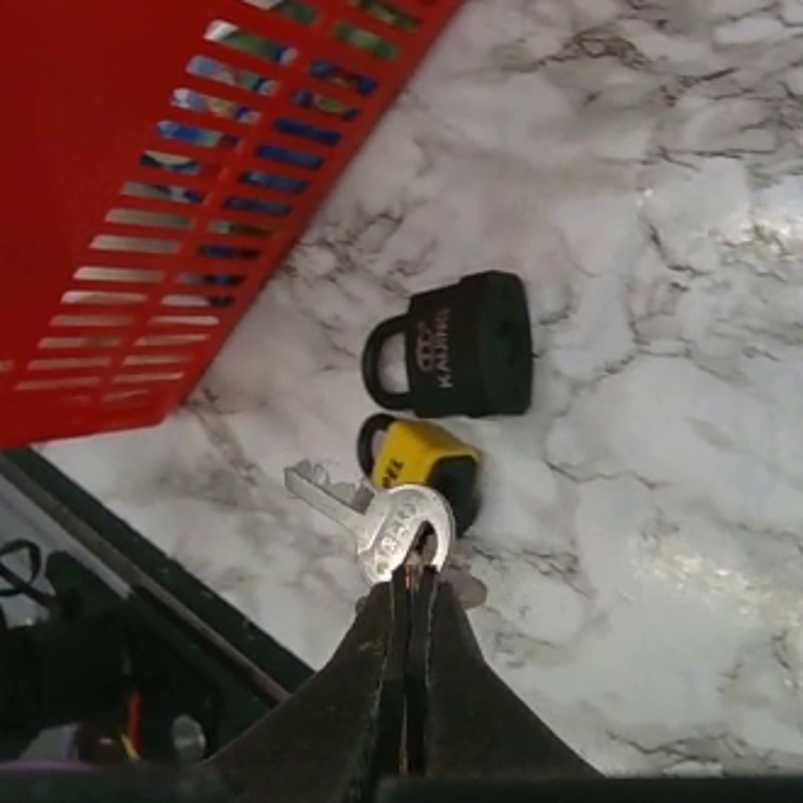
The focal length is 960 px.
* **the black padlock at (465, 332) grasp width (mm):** 50
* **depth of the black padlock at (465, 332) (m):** 0.37
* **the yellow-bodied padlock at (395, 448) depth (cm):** 40
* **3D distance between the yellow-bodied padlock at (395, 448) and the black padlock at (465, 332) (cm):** 6
